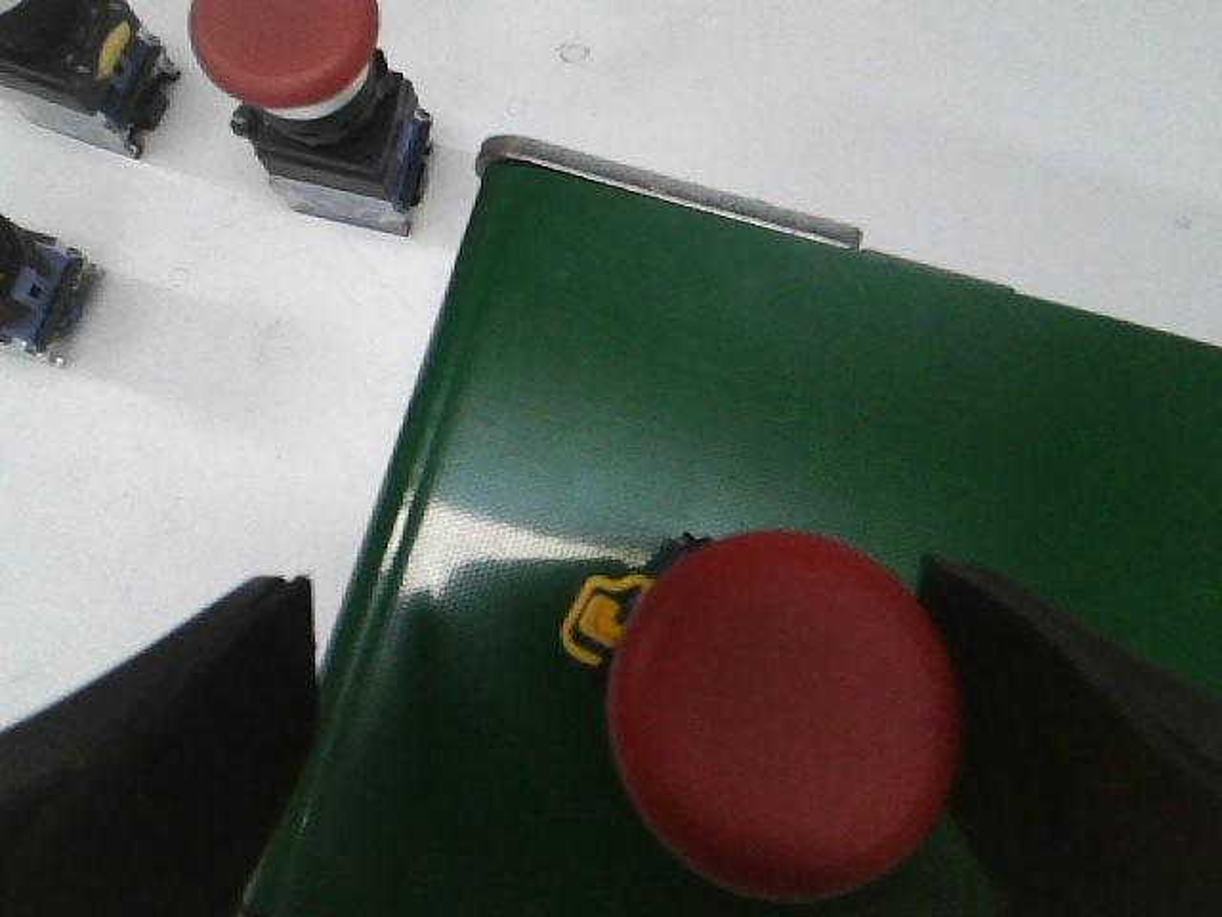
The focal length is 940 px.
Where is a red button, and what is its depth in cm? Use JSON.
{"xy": [783, 702], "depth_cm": 9.9}
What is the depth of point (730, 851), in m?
0.096
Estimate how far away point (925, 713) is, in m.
0.099
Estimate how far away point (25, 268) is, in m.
0.229
